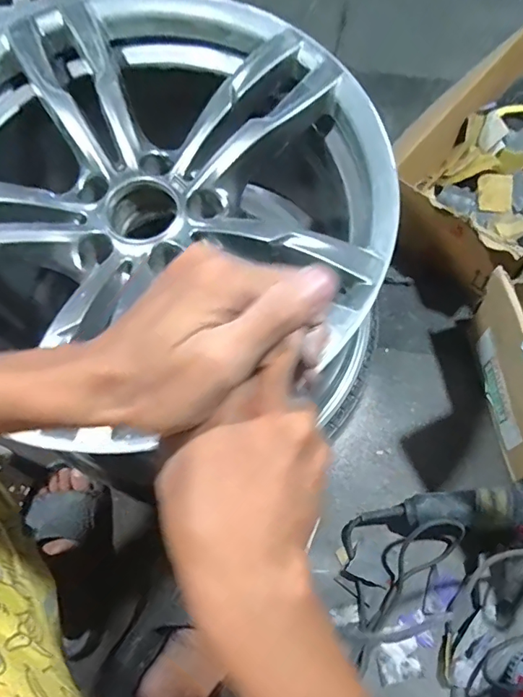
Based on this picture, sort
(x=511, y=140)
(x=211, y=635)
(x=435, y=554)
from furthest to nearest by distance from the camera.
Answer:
1. (x=511, y=140)
2. (x=435, y=554)
3. (x=211, y=635)

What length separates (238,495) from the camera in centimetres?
20.7

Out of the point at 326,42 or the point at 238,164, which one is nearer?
the point at 238,164

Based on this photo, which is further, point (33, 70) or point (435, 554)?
point (435, 554)

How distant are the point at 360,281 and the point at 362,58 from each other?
0.812m

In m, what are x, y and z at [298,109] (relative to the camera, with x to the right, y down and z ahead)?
(0.043, -0.227, 0.509)

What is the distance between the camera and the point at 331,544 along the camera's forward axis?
64.8 cm

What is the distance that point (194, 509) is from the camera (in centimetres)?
20.9

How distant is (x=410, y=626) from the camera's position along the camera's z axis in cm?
58.5

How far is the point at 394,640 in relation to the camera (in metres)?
0.580

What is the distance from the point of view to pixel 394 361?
0.776m

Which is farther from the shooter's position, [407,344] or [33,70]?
[407,344]

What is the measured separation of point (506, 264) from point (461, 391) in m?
0.210

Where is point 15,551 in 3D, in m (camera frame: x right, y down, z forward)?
(-0.191, 0.163, 0.367)

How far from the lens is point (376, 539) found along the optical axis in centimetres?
64.7

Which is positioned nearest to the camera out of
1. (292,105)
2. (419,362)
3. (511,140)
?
(292,105)

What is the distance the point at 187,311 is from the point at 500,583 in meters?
0.642

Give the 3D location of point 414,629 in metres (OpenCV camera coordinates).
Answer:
(0.220, 0.407, 0.582)

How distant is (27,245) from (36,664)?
36.3 centimetres

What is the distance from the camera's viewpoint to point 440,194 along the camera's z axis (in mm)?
814

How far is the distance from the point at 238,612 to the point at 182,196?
0.419 metres

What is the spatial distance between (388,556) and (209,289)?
572 millimetres

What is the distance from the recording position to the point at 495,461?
27.06 inches
